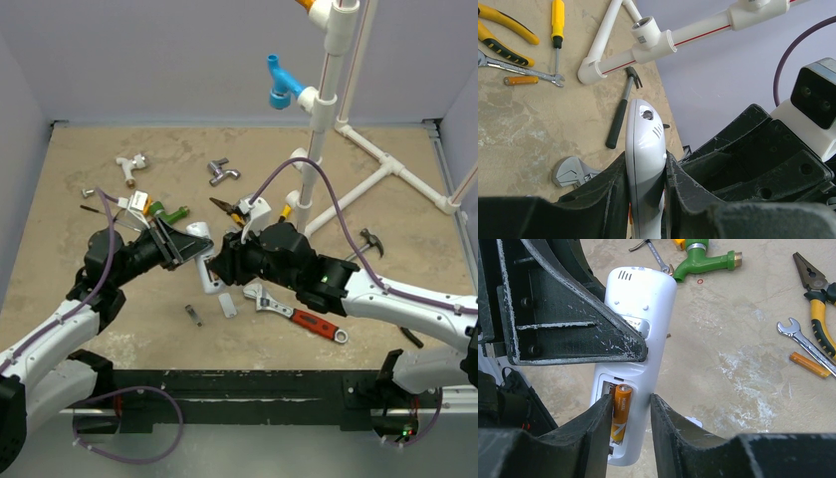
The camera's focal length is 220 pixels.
How far would my fingertips travel in a straight line to get to the silver open-ended spanner at (803, 338)?
A: 25.4 cm
B: 17.9 cm
=> A
